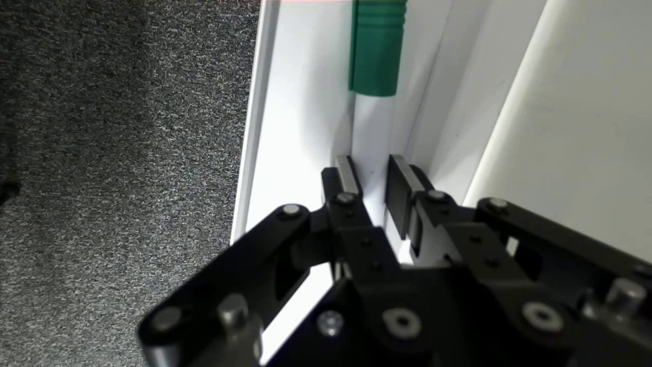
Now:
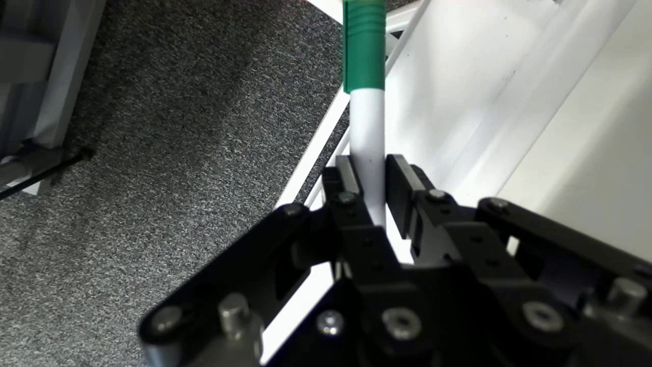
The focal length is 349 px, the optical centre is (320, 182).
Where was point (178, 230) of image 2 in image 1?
[152, 229]
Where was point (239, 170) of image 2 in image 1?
[188, 147]
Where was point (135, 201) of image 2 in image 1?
[92, 218]
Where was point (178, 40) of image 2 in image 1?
[48, 20]
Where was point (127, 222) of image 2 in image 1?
[94, 241]
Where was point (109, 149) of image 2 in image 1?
[34, 175]
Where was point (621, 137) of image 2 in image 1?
out of view
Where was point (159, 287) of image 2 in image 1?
[159, 289]
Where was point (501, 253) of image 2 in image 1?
on the gripper
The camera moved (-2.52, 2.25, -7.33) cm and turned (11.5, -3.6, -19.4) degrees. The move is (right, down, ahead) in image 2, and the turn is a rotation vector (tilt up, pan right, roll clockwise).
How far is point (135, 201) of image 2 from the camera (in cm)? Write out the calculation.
In image 1: (92, 218)
Lens distortion: small
With the camera's turn undone = (92, 218) rotated by (-11.5, 3.6, 19.4) degrees = (107, 213)
Parallax in x = 107 - 135 = -28 px
Pixels from centre = 107 - 320 = -213 px
Depth = (focal length * move right - pixels from centre * move ahead) / parallax = (349 * (-2.52) - (-213) * (-7.33)) / (-28) = (-879.48 - 1561.29) / (-28) = -2440.77 / (-28) = 87.2 cm
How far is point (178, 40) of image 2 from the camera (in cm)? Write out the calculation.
In image 1: (48, 20)
Lens distortion: small
With the camera's turn undone = (48, 20) rotated by (-11.5, 3.6, 19.4) degrees = (151, 36)
Parallax in x = 151 - 178 = -27 px
Pixels from centre = 151 - 320 = -169 px
Depth = (focal length * move right - pixels from centre * move ahead) / parallax = (349 * (-2.52) - (-169) * (-7.33)) / (-27) = (-879.48 - 1238.77) / (-27) = -2118.25 / (-27) = 78.5 cm
